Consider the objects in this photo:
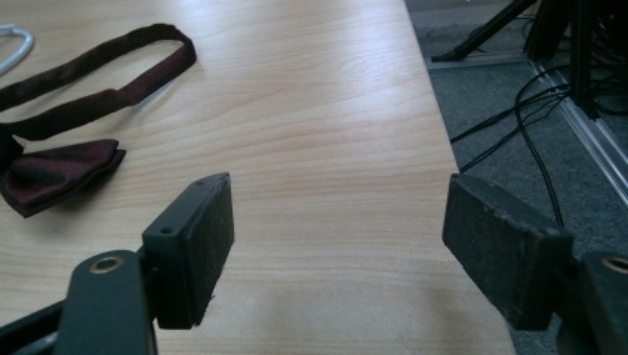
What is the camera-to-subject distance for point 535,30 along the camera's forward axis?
3.732 ft

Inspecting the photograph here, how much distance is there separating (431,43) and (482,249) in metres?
1.527

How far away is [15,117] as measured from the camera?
233mm

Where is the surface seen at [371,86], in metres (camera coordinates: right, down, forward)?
(0.034, -0.054, 0.190)

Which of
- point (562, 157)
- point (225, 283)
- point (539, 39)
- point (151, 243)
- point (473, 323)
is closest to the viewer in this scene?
point (151, 243)

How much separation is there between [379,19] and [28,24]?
14.92 inches

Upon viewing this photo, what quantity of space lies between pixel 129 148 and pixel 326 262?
0.139 meters

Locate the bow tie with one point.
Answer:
[57, 172]

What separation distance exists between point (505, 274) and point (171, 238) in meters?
0.073

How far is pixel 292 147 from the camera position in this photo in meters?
0.169

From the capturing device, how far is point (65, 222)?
160 millimetres

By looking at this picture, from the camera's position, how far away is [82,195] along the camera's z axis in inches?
6.68

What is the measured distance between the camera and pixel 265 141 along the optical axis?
0.175 meters

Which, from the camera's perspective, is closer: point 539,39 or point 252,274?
point 252,274

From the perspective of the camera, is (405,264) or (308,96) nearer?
(405,264)

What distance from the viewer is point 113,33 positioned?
0.975ft

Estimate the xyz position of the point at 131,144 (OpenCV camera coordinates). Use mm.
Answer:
(-109, -20, 191)

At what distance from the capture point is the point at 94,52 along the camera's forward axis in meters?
0.266
